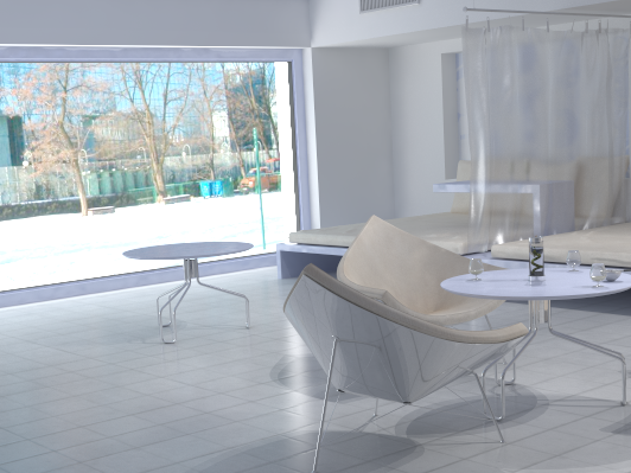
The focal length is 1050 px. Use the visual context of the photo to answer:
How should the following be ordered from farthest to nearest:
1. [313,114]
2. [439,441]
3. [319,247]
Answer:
[313,114], [319,247], [439,441]

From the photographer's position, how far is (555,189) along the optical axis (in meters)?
7.87

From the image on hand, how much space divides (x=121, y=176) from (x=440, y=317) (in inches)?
244

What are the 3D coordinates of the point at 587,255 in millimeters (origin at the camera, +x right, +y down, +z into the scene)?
(1682, 120, 6553)

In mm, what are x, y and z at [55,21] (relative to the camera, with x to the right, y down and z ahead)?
(-2020, -1661, 8195)

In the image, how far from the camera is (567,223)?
7905 mm

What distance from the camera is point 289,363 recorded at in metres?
5.61

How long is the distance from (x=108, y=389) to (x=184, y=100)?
6292 mm

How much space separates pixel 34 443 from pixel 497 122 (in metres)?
4.23

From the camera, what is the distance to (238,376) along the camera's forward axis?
536cm

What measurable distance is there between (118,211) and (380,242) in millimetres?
5533

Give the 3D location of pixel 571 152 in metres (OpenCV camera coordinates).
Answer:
(1.89, -0.62, 7.89)

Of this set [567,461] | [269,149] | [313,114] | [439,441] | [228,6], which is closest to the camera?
[567,461]

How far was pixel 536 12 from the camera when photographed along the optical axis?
24.8 ft

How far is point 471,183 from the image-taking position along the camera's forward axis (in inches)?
288

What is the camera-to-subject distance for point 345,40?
9510mm

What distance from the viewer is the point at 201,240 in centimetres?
1130

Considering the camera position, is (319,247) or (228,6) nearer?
(319,247)

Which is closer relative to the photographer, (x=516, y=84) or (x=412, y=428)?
(x=412, y=428)

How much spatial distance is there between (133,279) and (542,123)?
3.61m

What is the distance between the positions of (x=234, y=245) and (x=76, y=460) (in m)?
2.76

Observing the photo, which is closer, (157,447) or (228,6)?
(157,447)

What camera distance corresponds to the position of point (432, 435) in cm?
415
